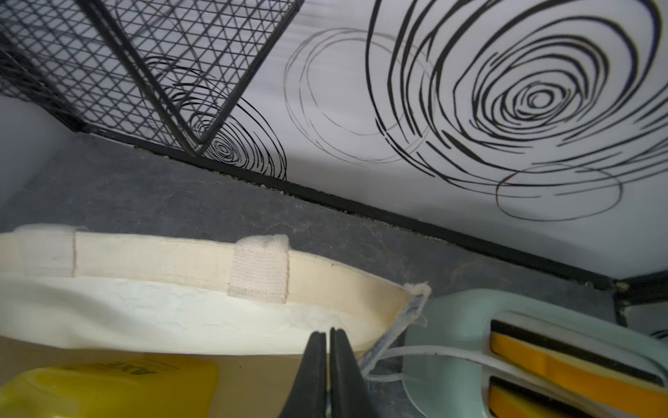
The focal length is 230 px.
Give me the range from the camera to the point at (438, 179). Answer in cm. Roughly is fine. Roughly 35 centimetres
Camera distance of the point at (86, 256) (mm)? Roughly 159 millimetres
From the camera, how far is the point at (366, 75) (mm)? Roughly 267 millimetres
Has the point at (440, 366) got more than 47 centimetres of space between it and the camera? No
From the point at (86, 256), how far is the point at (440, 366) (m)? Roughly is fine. Roughly 0.30 metres
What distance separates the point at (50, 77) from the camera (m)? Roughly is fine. Roughly 0.51 metres
